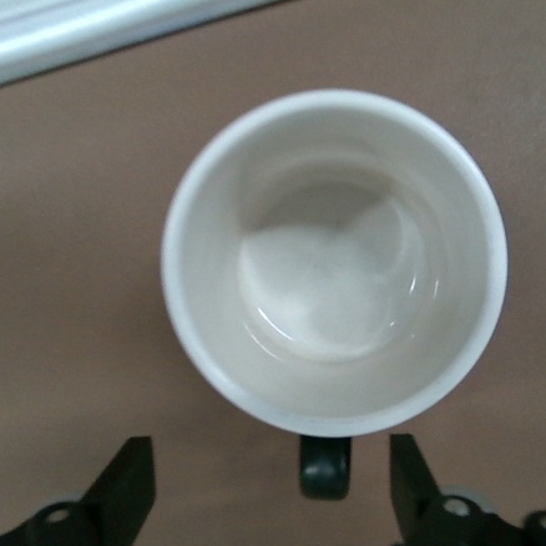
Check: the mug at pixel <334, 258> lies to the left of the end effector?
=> No.
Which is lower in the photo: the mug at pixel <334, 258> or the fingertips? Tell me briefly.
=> In the photo, the fingertips appear lower than the mug at pixel <334, 258>.
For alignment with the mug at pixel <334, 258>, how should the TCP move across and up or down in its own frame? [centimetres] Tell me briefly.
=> It's 2.4 cm right and 6.0 cm up.
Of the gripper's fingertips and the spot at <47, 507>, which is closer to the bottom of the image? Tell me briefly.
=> The spot at <47, 507> is nearer the bottom of the image than the gripper's fingertips.
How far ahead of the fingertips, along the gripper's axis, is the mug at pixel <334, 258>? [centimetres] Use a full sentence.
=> Ignoring sideways offset, the mug at pixel <334, 258> is ahead of the fingertips along the gripper's axis by 4.8 cm.
